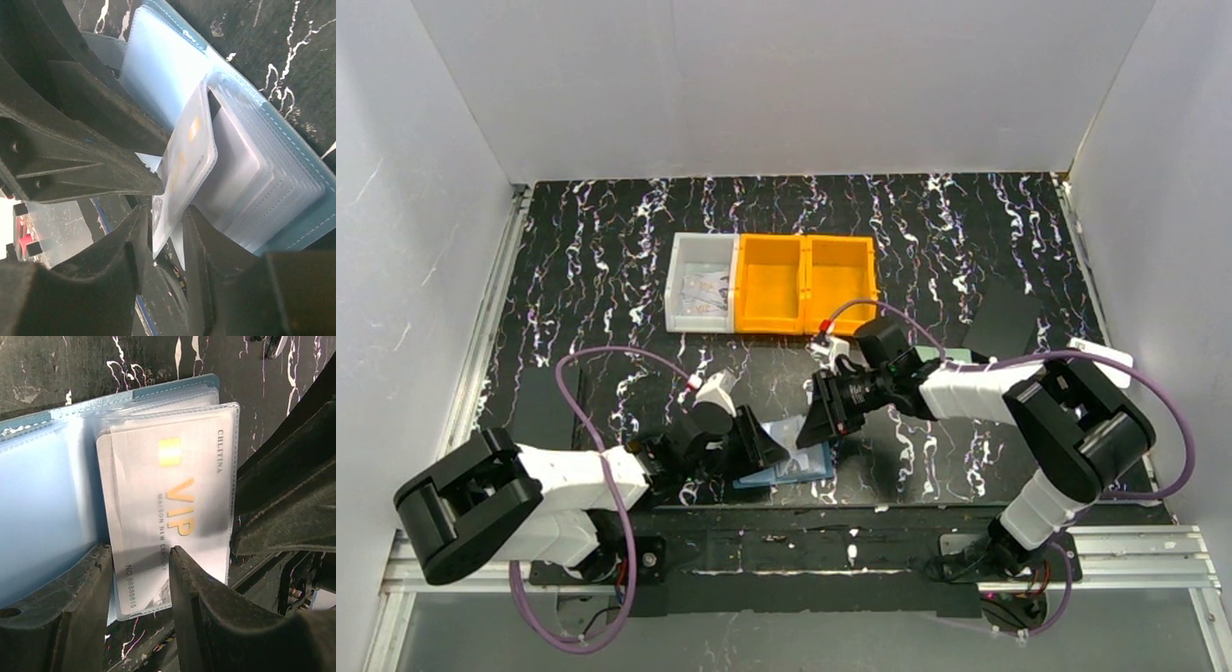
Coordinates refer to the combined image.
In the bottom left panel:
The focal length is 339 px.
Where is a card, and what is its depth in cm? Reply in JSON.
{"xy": [170, 500], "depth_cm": 14.1}
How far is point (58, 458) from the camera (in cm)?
11.3
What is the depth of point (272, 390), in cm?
23.9
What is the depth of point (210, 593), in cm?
9.0
